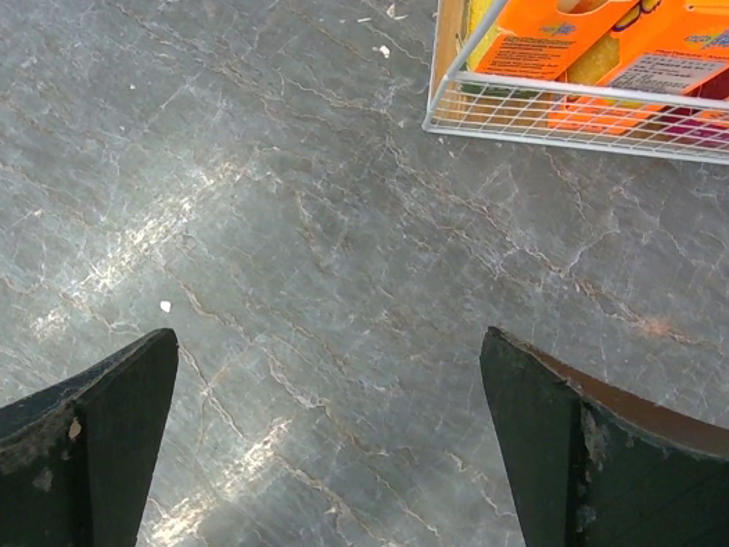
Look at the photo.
Prompt: Hey, which is nearer the camera, pixel (x=60, y=532) or pixel (x=538, y=406)?
Response: pixel (x=60, y=532)

Prompt: what is distance of pixel (x=160, y=225) to the camera
Response: about 322 mm

Prompt: Is pixel (x=426, y=96) less than 200 mm out from the lens? Write 1 for yes and 0 for no.
Response: 0

Prompt: Tell me how far into the scene pixel (x=67, y=267) sits, measured from the camera.
Response: about 319 mm

Prompt: what is distance between pixel (x=60, y=532) and pixel (x=538, y=406)
Response: about 91 mm

Prompt: how about pixel (x=191, y=290), is it farther than 500 mm from the camera
Write 1 for yes and 0 for no.
Response: 0

Prompt: From the camera, how far is pixel (x=448, y=24)?
Response: about 322 mm

Prompt: Estimate, in the real 3D scene, the distance from pixel (x=67, y=267) to pixel (x=160, y=225).
Response: about 63 mm

